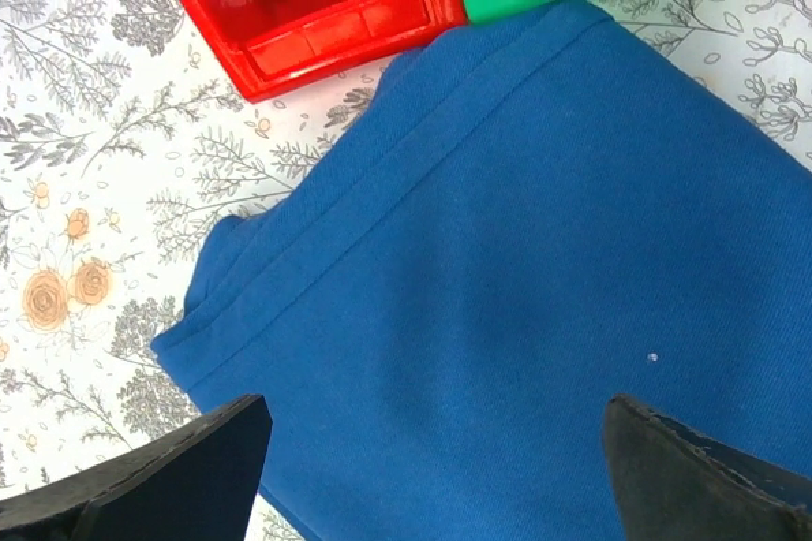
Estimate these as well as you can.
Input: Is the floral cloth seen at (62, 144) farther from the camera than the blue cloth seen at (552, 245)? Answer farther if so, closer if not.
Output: farther
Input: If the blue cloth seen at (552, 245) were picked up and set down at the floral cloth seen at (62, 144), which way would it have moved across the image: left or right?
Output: left
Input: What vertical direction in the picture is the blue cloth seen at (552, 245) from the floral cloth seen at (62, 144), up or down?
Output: down
